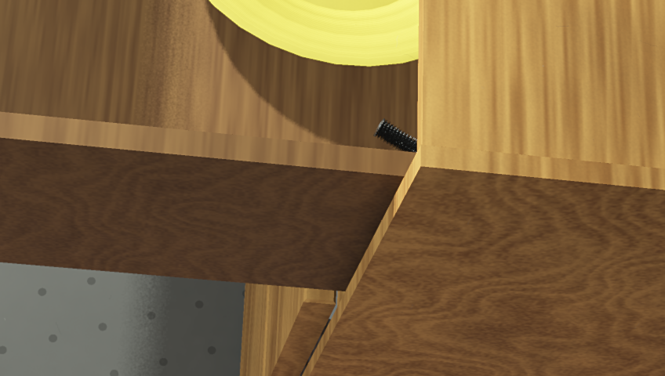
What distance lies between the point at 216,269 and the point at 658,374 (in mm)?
182

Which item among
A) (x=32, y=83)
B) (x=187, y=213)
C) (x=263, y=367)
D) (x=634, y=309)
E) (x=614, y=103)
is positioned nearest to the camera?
(x=614, y=103)

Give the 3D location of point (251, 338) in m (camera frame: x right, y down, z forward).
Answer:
(-0.041, 0.076, 0.718)

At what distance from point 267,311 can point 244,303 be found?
133mm

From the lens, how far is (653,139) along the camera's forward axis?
39.3 centimetres

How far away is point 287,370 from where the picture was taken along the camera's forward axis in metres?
0.595

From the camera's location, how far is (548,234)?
420 millimetres

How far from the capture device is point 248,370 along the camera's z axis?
714 millimetres

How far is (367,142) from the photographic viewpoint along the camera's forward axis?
52.9 cm

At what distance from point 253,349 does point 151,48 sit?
0.216 metres

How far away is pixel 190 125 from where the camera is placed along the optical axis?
520 millimetres

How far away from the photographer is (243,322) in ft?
2.551

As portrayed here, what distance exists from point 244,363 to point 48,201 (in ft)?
1.058

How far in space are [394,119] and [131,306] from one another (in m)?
0.297

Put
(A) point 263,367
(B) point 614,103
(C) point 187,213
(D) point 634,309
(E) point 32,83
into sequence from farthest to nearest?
(A) point 263,367 > (E) point 32,83 > (D) point 634,309 > (C) point 187,213 > (B) point 614,103

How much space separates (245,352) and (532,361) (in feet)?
0.784

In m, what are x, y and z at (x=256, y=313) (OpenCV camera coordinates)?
(-0.038, 0.063, 0.704)

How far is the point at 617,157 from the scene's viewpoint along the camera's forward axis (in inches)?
15.32

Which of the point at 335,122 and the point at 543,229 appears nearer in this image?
the point at 543,229

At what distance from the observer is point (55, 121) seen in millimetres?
402

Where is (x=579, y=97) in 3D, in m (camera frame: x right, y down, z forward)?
(0.069, -0.025, 0.395)

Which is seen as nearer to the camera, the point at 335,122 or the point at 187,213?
the point at 187,213
